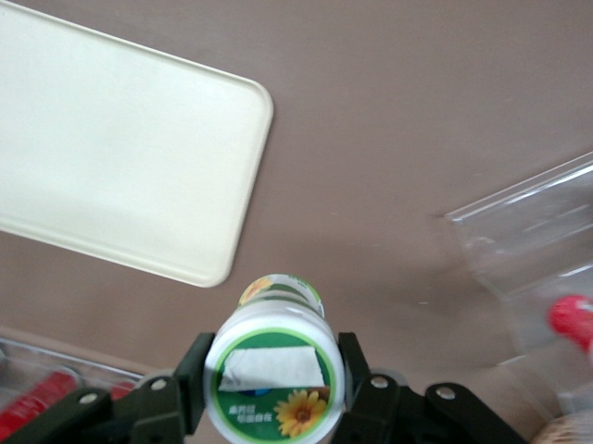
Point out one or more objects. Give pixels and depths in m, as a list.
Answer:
- green gum (272, 379): 0.130 m

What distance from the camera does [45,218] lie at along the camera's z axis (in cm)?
45.8

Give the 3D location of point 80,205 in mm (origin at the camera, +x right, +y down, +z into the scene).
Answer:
(-284, -22, 455)

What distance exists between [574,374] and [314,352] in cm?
56.9

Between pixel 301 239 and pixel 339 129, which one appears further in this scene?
pixel 301 239

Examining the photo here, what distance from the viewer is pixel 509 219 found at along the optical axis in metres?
0.463

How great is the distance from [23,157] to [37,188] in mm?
40

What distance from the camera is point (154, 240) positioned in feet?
1.527

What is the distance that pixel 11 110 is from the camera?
430 millimetres

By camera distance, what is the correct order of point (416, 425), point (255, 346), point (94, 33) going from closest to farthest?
point (416, 425) < point (255, 346) < point (94, 33)

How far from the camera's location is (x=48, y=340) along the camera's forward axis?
49.5cm

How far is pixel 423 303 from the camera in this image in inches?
19.19

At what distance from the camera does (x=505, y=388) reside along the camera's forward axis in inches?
20.25

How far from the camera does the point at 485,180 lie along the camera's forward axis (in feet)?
1.485

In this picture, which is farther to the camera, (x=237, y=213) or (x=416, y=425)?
(x=237, y=213)

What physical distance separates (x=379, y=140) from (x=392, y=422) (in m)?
0.394

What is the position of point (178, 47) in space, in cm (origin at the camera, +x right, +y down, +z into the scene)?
(-14.5, -20.7, 41.8)

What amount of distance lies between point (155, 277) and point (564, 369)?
591 millimetres
